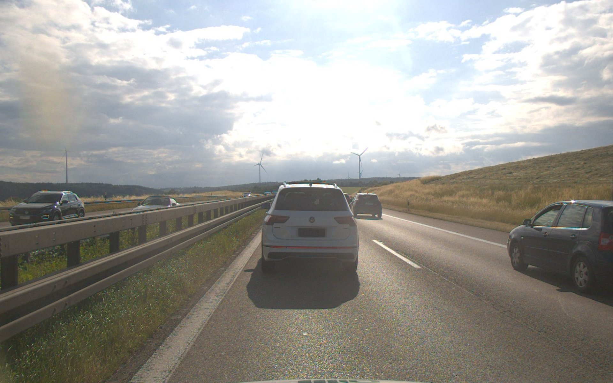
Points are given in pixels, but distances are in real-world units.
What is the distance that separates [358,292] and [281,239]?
1696 millimetres

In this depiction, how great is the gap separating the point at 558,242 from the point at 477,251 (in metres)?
4.93

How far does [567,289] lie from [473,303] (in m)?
2.24

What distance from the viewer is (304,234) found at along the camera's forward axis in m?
8.93

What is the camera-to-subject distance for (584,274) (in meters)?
8.33

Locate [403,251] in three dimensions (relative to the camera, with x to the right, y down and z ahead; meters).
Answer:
(2.41, 1.58, 13.52)

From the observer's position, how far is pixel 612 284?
7593 mm

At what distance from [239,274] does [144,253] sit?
9.17ft

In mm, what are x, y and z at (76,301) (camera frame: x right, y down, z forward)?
(-2177, 1001, 4772)

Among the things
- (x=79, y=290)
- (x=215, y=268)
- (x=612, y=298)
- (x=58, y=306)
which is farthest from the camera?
(x=215, y=268)

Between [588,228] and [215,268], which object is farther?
[215,268]

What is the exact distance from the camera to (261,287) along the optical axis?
8.35 meters

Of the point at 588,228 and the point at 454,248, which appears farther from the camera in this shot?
the point at 454,248

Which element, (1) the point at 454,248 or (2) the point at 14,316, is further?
(1) the point at 454,248

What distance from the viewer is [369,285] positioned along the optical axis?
853 centimetres

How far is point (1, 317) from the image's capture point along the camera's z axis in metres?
3.56

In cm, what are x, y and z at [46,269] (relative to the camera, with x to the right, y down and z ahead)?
(-392, 114, 762)

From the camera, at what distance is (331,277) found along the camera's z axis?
9.16 m

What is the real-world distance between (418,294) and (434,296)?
0.87 feet

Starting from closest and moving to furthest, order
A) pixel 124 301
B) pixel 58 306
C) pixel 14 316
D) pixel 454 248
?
pixel 14 316
pixel 58 306
pixel 124 301
pixel 454 248

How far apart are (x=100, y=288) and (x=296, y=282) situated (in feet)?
12.7

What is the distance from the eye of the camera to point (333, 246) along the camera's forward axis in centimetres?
881

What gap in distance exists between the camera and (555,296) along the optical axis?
7804mm
